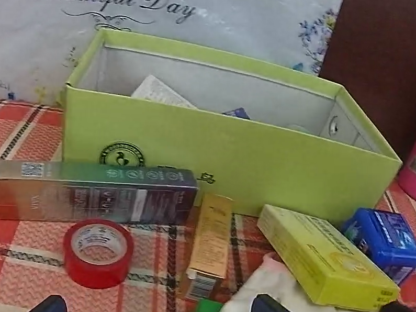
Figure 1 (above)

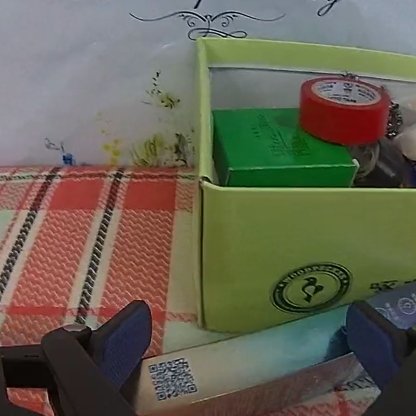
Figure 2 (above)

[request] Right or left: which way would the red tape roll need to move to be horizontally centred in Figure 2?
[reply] left
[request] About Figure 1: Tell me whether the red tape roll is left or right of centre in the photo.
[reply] left
